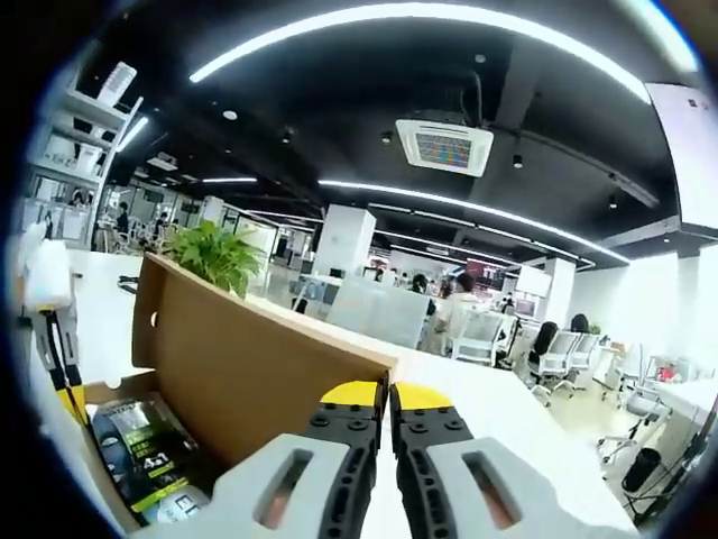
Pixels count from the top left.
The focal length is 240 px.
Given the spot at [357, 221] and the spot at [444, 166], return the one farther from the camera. The spot at [357, 221]
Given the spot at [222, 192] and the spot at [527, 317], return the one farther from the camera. The spot at [222, 192]
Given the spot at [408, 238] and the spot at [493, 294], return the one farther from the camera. The spot at [408, 238]
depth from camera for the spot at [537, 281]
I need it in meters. About 2.87 metres
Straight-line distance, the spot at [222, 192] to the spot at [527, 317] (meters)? About 6.65 metres
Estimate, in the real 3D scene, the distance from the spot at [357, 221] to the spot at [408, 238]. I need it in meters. About 1.19 metres
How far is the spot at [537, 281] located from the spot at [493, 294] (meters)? About 0.73 metres
